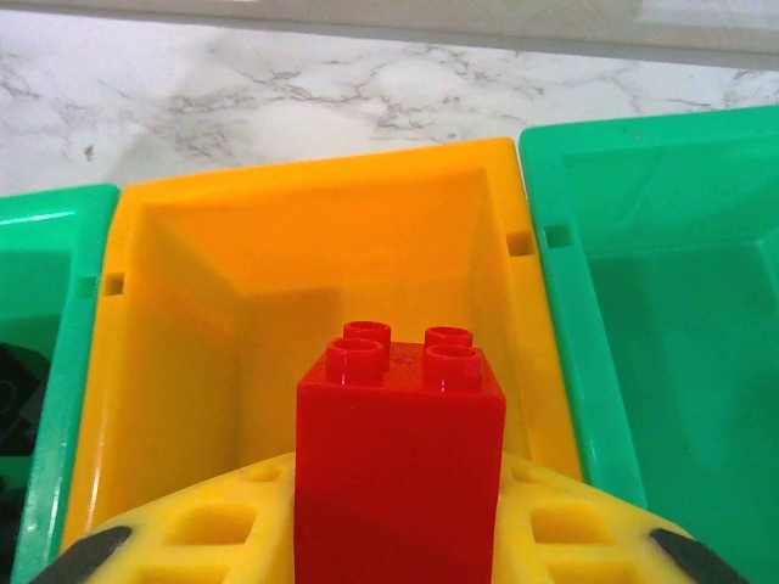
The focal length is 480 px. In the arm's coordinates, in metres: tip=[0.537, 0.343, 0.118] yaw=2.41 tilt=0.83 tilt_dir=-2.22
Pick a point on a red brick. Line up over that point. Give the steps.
Red brick: pixel (399, 469)
Going straight down, the gripper lands at: (392, 480)
Error right in the picture ≈ 0.004 m
Error up in the picture ≈ 0.001 m
Picture right, in the arm's axes = (cos(yaw), sin(yaw)) = (cos(2.41), sin(2.41)) = (-0.744, 0.668)
Picture up, in the arm's axes = (-sin(yaw), cos(yaw)) = (-0.668, -0.744)
Move = error right * picture right + error up * picture up = 0.004 * (-0.744, 0.668) + 0.001 * (-0.668, -0.744) = (-0.004, 0.002) m
New position = tip + move = (0.537, 0.343) + (-0.004, 0.002) = (0.533, 0.345) m
Length of the move = sqrt((-0.004)^2 + 0.002^2) = 0.004 m
Already lined up (within 0.02 m)? 0.004 < 0.02, so yes
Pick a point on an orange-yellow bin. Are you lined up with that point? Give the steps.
Orange-yellow bin: pixel (207, 304)
Going straight down, the gripper lands at: (392, 480)
Error right in the picture ≈ -0.073 m
Error up in the picture ≈ 0.061 m
Picture right, in the arm's axes = (cos(yaw), sin(yaw)) = (cos(2.41), sin(2.41)) = (-0.744, 0.668)
Picture up, in the arm's axes = (-sin(yaw), cos(yaw)) = (-0.668, -0.744)
Move = error right * picture right + error up * picture up = -0.073 * (-0.744, 0.668) + 0.061 * (-0.668, -0.744) = (0.014, -0.094) m
New position = tip + move = (0.537, 0.343) + (0.014, -0.094) = (0.551, 0.249) m
Length of the move = sqrt(0.014^2 + (-0.094)^2) = 0.095 m
Lined up (within 0.02 m)? 0.095 >= 0.02, so no
